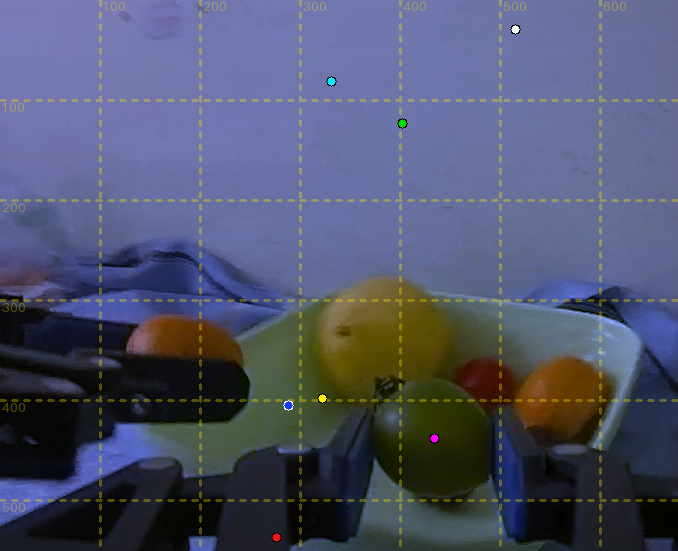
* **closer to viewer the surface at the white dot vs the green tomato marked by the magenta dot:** The green tomato marked by the magenta dot
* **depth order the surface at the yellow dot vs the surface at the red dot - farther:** The surface at the yellow dot
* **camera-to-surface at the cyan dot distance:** 35 cm
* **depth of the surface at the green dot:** 34 cm
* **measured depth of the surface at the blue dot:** 30 cm
